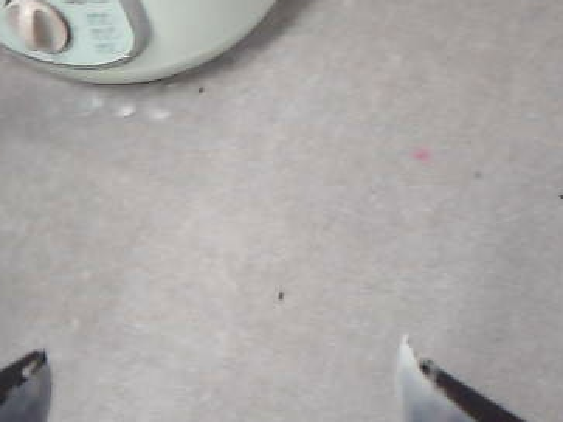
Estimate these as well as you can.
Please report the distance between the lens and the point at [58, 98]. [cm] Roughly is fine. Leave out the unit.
49
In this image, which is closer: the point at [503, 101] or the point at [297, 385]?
point at [297, 385]
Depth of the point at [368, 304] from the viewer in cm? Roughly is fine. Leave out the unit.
42
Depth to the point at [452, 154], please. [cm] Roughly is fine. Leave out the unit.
46
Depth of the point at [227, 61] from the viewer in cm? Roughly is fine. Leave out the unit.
50
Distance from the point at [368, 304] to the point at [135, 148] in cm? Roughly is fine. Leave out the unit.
19
